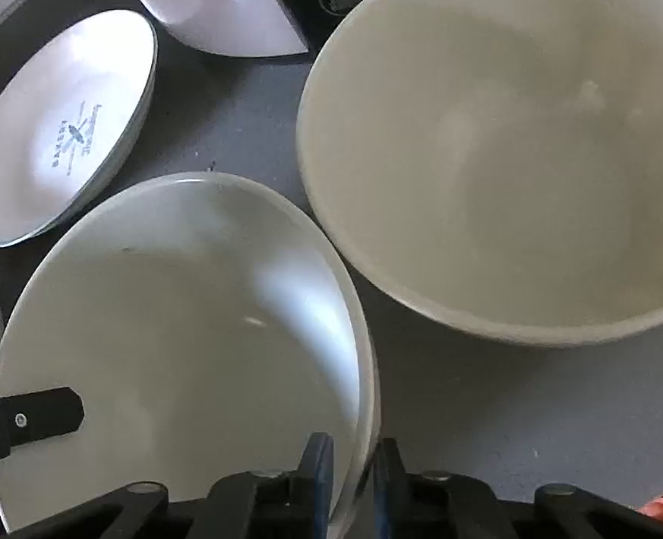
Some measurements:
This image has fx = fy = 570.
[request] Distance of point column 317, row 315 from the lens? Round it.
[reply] It's roughly 0.17 metres from the lens.
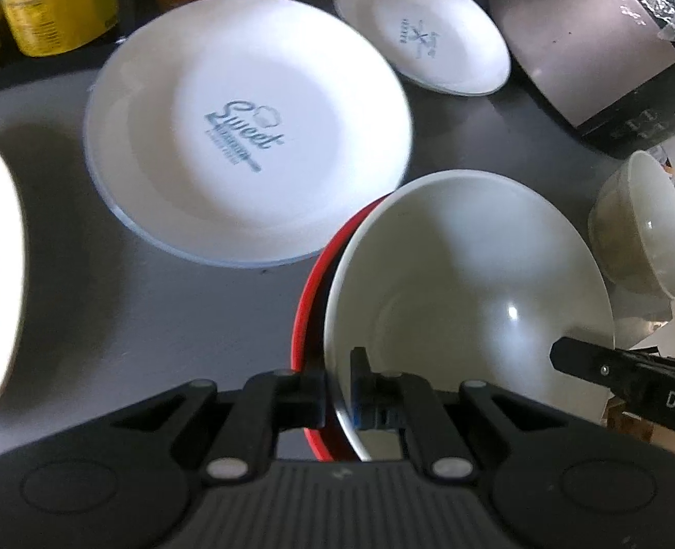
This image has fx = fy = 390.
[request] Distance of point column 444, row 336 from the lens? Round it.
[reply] It's roughly 0.20 metres from the lens.
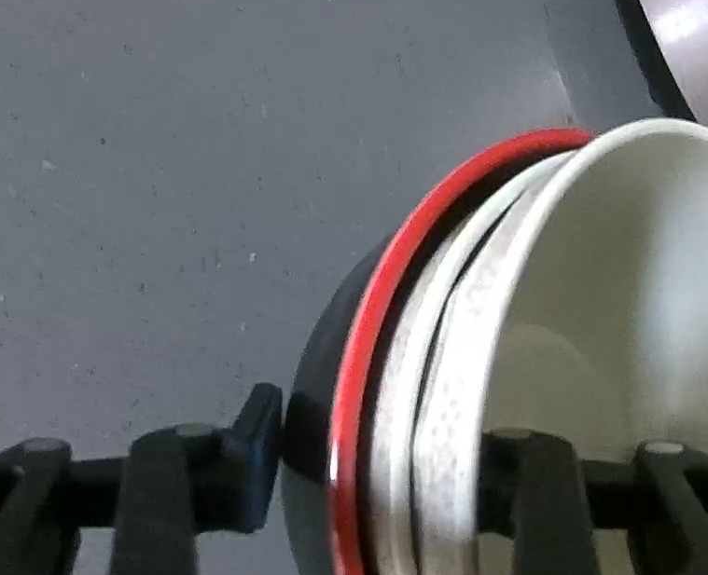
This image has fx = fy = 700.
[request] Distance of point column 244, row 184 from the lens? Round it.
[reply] It's roughly 0.21 metres from the lens.
